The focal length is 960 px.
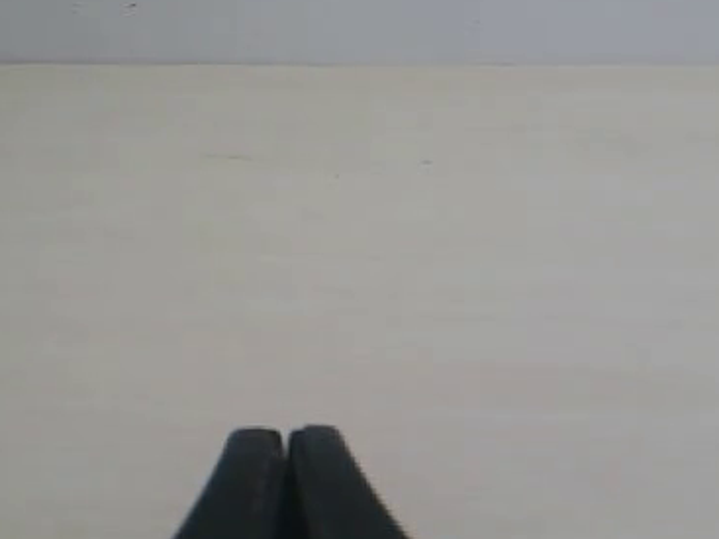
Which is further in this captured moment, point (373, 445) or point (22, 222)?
point (22, 222)

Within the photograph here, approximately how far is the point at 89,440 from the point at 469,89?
1.278 ft

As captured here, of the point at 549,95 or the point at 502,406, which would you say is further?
the point at 549,95

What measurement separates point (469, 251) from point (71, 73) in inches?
12.97

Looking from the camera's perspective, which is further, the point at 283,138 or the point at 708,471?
the point at 283,138

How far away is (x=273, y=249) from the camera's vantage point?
487mm

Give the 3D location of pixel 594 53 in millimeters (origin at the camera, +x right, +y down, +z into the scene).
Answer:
(164, -151, 692)

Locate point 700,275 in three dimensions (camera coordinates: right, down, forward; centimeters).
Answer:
(16.4, 0.2, 49.0)

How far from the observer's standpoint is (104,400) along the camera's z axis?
39.1cm

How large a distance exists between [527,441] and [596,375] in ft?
0.178

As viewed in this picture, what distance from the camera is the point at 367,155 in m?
0.576

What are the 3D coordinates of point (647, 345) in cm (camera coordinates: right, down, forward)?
(12.6, 3.3, 44.1)

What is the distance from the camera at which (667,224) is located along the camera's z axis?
1.730ft

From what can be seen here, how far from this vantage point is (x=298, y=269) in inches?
18.71

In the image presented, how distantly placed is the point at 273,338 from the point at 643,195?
0.240 m

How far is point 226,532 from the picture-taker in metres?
0.090

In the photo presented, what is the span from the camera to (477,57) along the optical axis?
68.8 centimetres

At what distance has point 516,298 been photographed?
0.464 m

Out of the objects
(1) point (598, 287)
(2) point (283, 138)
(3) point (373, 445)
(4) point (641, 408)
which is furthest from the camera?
(2) point (283, 138)

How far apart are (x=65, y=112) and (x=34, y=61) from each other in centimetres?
9.8

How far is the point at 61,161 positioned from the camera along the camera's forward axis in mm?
552

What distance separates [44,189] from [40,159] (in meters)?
0.035

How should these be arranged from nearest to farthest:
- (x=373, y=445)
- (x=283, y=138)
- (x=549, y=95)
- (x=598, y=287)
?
(x=373, y=445), (x=598, y=287), (x=283, y=138), (x=549, y=95)
